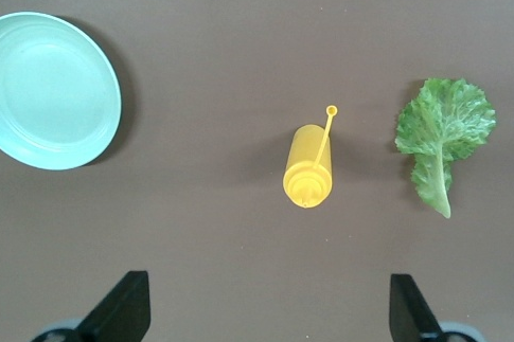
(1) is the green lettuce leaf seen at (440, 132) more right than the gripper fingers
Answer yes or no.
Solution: yes
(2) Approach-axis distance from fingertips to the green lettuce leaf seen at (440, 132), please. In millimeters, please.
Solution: 341 millimeters
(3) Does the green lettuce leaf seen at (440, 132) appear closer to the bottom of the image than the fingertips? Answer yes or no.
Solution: no
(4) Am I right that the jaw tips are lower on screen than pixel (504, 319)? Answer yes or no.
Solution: no
